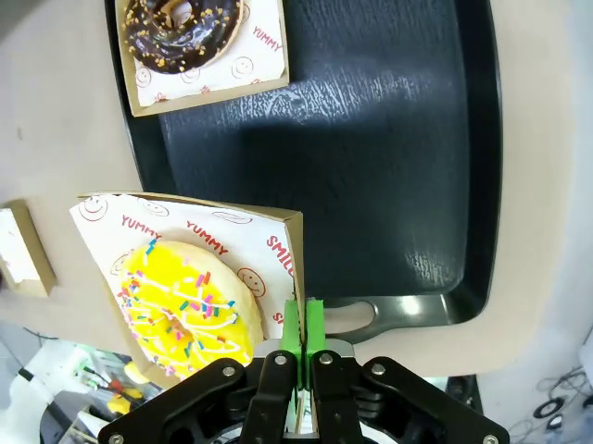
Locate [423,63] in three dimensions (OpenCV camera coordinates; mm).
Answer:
(91, -119, 209)

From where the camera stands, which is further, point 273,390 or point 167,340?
point 167,340

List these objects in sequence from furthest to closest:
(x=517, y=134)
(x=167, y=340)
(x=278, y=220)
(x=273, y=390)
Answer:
1. (x=517, y=134)
2. (x=167, y=340)
3. (x=278, y=220)
4. (x=273, y=390)

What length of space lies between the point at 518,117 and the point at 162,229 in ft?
0.85

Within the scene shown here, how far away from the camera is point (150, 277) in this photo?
0.514 ft

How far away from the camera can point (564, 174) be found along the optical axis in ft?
0.72

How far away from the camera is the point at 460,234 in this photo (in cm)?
26.1

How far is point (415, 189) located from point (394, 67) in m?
0.10

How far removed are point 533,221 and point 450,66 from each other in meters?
0.15

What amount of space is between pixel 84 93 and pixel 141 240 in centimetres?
22.7

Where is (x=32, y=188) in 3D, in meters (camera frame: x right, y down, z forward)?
(-0.350, -0.055, 0.345)

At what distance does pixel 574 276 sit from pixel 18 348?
4.71 metres

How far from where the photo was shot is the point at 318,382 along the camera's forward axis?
3.69 inches

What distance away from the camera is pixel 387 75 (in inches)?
8.61

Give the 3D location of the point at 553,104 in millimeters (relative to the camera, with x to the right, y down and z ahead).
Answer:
(204, -99, 198)

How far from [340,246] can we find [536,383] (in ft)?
6.28

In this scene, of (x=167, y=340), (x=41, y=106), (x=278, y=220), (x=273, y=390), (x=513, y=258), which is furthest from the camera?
(x=41, y=106)

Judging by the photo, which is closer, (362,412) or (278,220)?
(362,412)

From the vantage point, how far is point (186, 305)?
15.5 centimetres

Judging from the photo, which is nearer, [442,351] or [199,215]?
[199,215]

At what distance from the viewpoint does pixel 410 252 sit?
27.8cm

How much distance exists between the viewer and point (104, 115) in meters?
0.28

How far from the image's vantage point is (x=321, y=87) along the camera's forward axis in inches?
9.11
